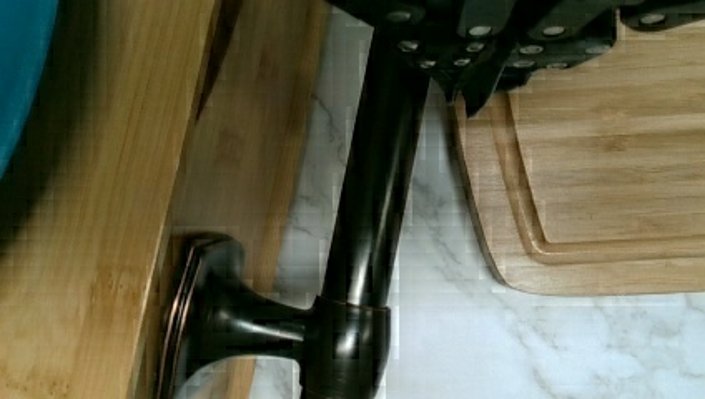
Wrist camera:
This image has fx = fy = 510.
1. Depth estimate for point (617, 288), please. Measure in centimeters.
21.0
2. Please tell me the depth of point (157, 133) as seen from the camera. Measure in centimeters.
12.6
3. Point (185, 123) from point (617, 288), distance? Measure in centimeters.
17.9
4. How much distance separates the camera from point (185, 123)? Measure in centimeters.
12.5
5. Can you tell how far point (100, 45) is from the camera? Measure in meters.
0.130
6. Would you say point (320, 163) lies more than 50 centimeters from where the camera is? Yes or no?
No.
